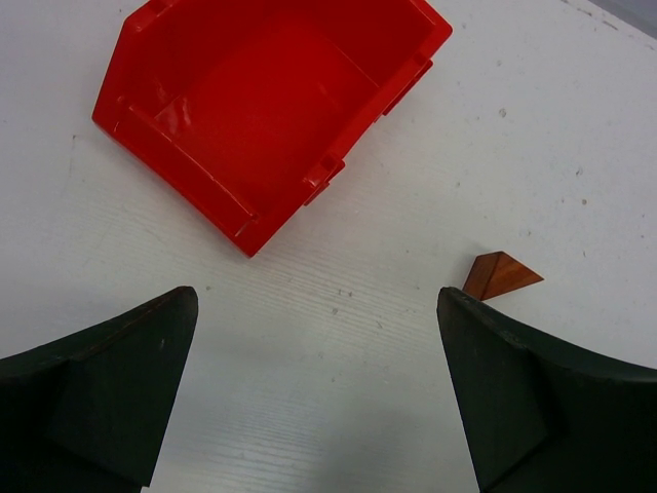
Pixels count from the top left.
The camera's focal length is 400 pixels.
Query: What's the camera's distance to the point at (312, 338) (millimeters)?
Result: 267 millimeters
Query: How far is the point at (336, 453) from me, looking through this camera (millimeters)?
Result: 260 millimeters
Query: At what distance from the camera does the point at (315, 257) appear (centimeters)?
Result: 27.5 centimeters
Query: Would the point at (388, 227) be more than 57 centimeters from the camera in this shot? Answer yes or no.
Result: no
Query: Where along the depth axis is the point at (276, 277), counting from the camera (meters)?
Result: 0.266 meters
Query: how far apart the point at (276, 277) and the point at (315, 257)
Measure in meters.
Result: 0.030 meters
